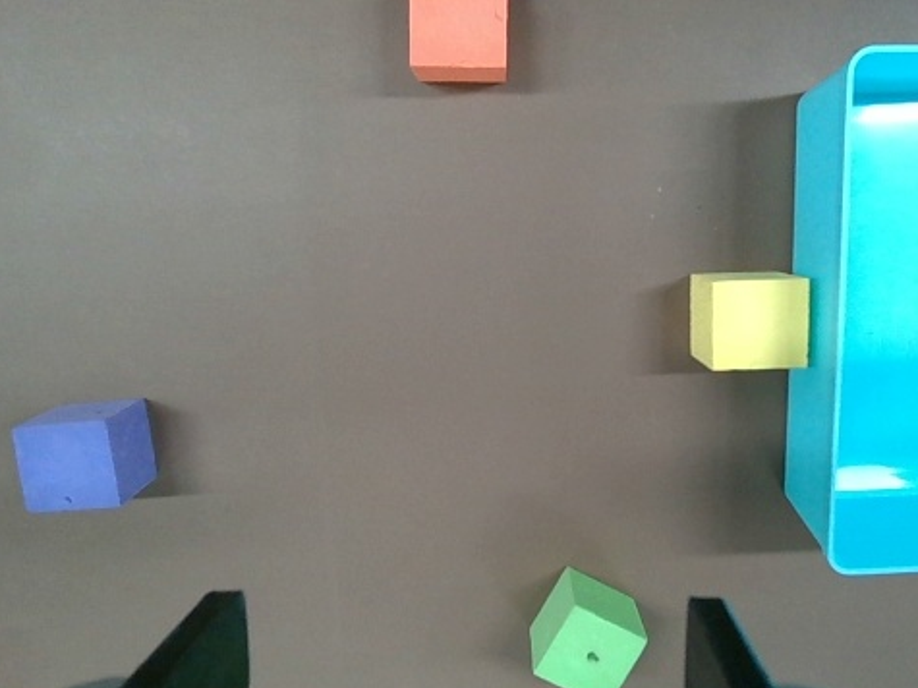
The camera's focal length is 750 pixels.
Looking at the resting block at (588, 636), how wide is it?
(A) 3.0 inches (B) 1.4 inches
A
